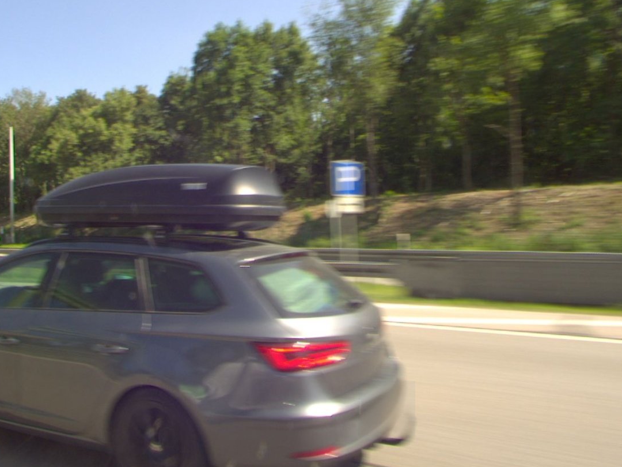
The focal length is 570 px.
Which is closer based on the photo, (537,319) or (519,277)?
(537,319)

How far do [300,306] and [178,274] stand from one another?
79 cm

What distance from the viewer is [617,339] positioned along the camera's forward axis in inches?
329

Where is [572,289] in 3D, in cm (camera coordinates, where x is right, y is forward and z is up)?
(485, 1142, -100)

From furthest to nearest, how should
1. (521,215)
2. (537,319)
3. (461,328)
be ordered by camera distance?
(521,215) > (537,319) > (461,328)

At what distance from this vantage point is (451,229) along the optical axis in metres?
30.9

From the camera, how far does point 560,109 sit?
161 ft

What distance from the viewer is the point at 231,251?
304 centimetres

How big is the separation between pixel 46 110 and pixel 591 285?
232ft

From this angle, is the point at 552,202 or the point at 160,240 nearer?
the point at 160,240

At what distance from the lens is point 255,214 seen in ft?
10.2

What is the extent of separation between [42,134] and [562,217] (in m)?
61.3

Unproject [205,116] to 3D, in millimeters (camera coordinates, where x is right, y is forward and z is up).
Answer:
(-8113, 42599, 8651)

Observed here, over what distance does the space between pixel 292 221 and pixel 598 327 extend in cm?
792

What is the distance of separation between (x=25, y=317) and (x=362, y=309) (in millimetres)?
2222

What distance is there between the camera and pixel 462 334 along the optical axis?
28.1ft

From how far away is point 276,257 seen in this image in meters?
3.00

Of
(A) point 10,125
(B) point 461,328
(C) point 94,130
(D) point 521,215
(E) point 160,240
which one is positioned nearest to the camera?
(E) point 160,240

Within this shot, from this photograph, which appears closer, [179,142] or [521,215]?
[521,215]

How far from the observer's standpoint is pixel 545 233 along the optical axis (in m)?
24.7

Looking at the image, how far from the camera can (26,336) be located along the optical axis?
3.40 m

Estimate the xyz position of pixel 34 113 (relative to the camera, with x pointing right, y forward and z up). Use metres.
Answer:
(-37.65, 72.58, 15.68)

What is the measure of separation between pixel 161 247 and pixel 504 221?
2830 cm
